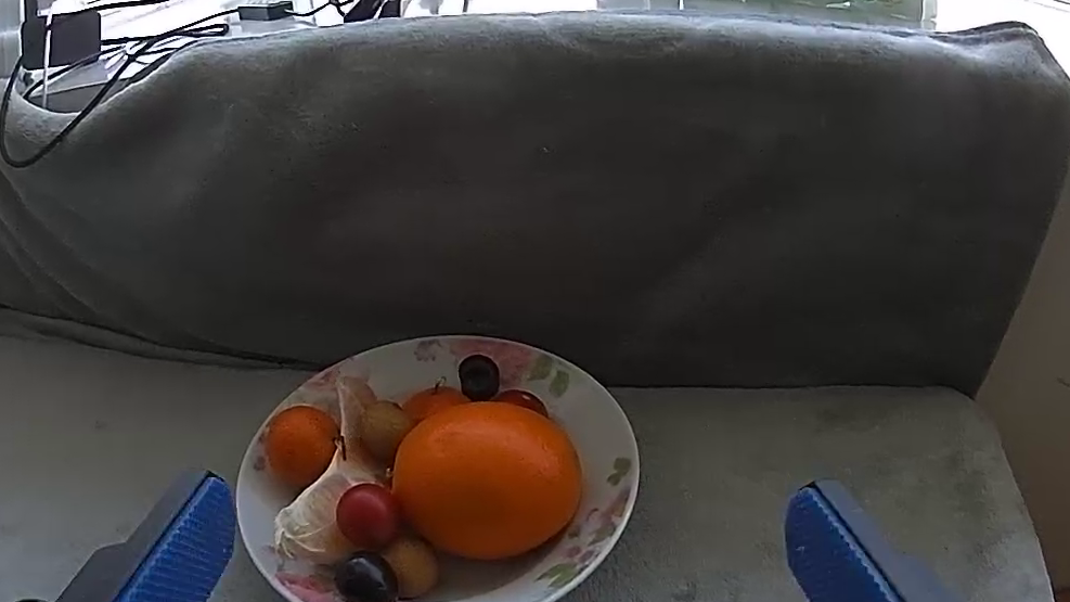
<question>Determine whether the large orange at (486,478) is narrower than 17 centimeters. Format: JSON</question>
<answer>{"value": true}</answer>
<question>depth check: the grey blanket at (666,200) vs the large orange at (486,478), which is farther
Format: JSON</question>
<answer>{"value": "grey blanket"}</answer>
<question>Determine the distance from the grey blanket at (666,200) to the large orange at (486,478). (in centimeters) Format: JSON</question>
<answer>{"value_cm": 15.0}</answer>
